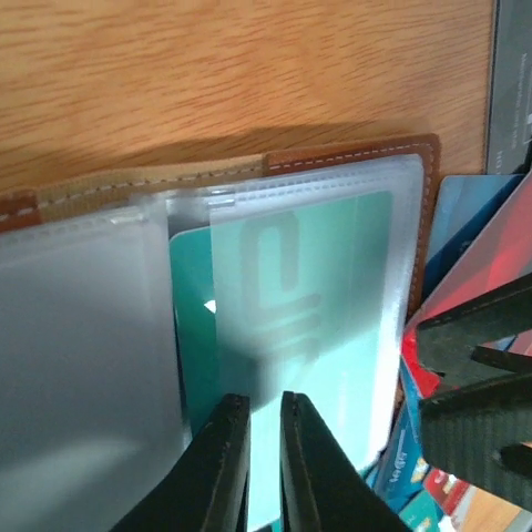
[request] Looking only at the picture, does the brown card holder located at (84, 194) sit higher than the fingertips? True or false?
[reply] true
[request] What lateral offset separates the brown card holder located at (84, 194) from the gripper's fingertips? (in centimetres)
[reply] left by 3.0 centimetres
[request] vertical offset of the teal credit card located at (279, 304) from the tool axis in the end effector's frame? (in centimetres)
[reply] up by 2.5 centimetres
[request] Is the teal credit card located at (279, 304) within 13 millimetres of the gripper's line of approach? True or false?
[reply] false
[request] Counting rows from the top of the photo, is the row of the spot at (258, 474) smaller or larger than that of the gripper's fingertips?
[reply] larger
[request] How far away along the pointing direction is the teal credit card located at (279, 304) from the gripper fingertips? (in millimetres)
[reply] 7 millimetres
